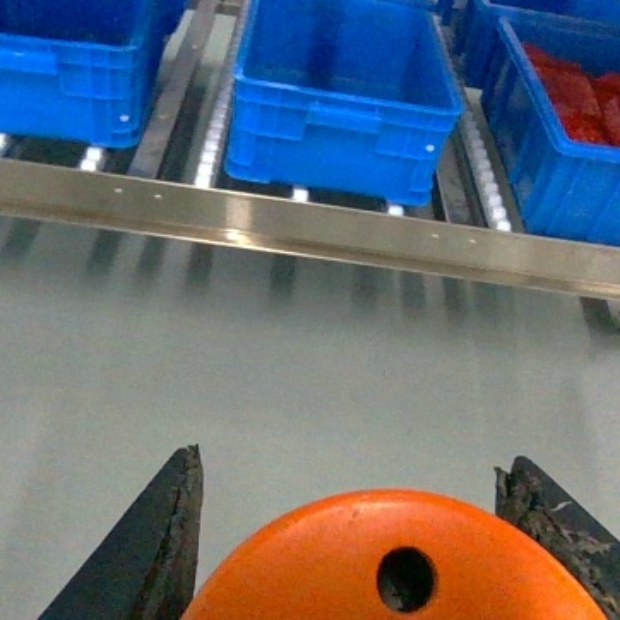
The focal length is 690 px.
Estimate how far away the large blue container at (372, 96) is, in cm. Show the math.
Real size ≈ 32.0 cm
Edges: (236, 76), (461, 110)
Size in the image = sqrt((461 - 236)^2 + (110 - 76)^2) = 228 px
Distance from the camera = focal length * real size / size in the image = 690 * 32.0 / 228 = 96.8 cm
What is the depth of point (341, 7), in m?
1.28
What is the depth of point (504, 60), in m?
1.28
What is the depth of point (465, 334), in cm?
135.1
